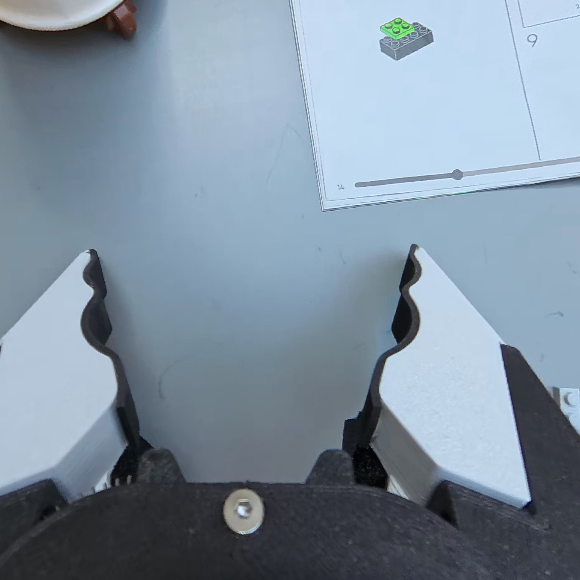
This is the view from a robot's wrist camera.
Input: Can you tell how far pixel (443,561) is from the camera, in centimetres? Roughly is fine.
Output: 5cm
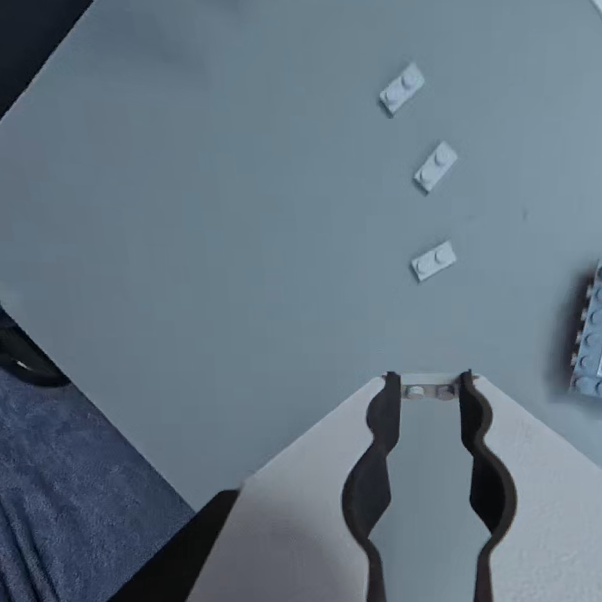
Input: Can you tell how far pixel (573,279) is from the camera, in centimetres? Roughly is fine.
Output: 20cm
